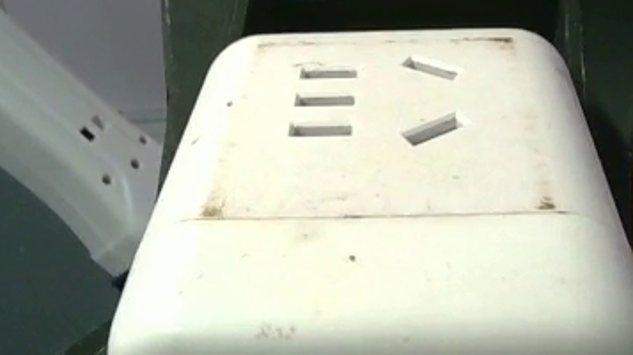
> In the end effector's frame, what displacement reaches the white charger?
left: 0.0 inches, up: 0.9 inches and back: 0.8 inches
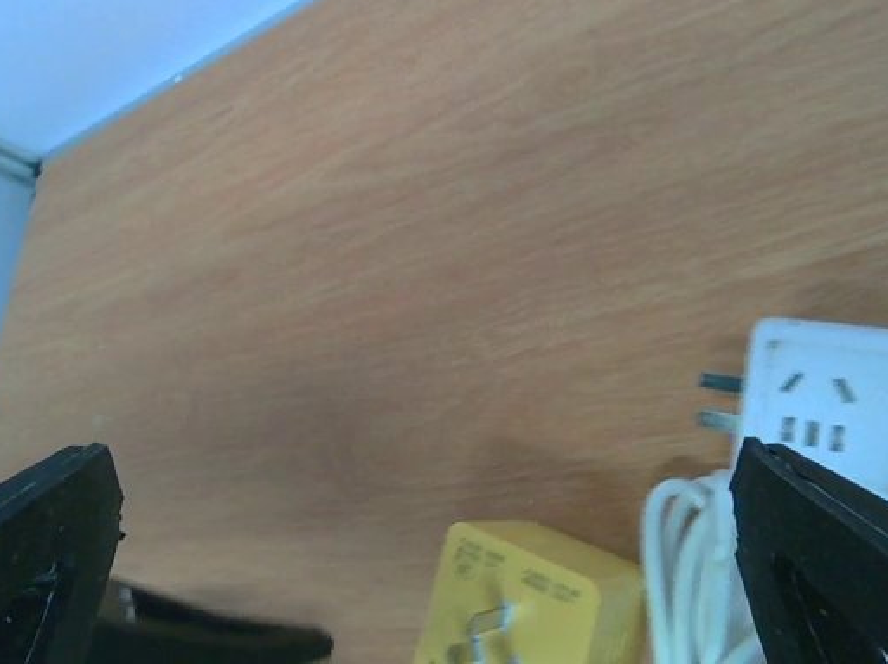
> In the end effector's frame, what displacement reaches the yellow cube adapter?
right: 1.4 inches, down: 5.1 inches and forward: 3.1 inches
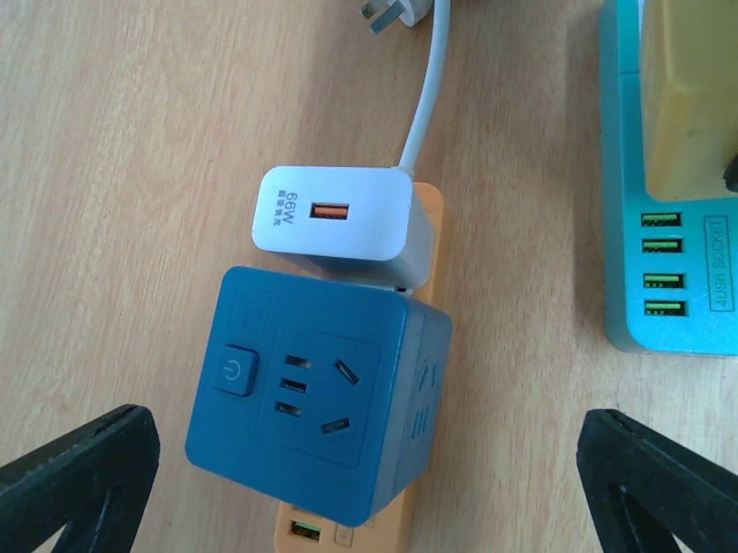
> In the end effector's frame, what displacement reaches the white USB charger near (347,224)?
left: 0.3 inches, up: 1.0 inches and forward: 2.2 inches
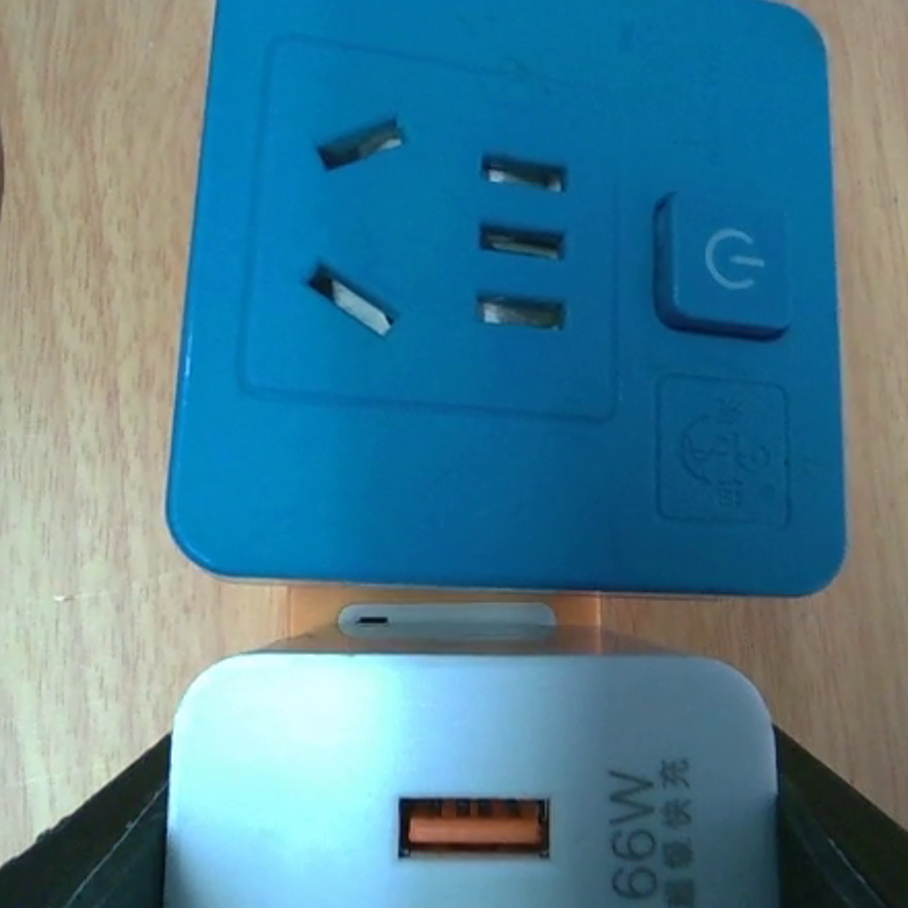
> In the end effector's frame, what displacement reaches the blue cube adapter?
right: 0.1 inches, up: 2.0 inches and back: 0.2 inches
